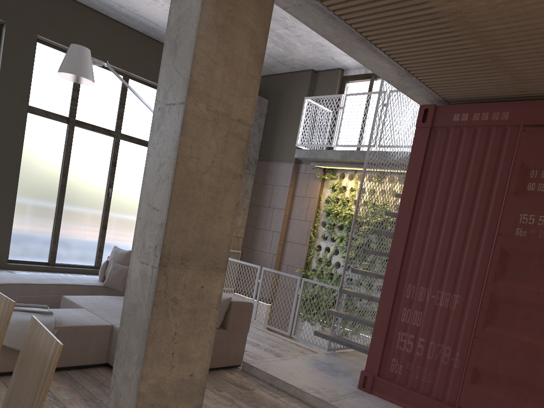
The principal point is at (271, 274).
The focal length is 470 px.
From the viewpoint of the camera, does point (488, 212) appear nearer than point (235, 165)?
No

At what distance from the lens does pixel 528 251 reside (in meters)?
4.06

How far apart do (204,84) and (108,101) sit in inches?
311

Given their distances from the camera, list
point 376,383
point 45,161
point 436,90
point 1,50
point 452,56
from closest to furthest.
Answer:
point 452,56 → point 436,90 → point 376,383 → point 1,50 → point 45,161

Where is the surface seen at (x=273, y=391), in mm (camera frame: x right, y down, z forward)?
(14, 1223, 4865)

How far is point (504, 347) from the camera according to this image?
414cm

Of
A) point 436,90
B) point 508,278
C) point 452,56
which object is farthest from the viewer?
point 436,90

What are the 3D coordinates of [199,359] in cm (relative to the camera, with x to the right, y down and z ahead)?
(-48, 57, 310)

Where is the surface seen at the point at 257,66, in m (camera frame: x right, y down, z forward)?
(-0.09, -1.32, 2.95)

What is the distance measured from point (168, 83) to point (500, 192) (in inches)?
123

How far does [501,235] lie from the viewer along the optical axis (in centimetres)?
419

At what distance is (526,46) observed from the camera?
3.31 m

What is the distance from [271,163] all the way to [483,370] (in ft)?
24.2

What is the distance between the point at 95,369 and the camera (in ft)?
14.9

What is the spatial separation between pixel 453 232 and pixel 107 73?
26.3ft

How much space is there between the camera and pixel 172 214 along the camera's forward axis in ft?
8.97

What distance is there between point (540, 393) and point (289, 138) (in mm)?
7639

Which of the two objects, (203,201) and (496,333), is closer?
(203,201)

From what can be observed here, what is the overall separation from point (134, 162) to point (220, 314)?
6.46m

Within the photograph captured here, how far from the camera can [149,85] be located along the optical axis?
1013 centimetres

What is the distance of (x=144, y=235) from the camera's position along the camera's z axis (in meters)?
2.86

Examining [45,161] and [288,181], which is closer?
[45,161]

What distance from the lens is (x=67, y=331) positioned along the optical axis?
427cm
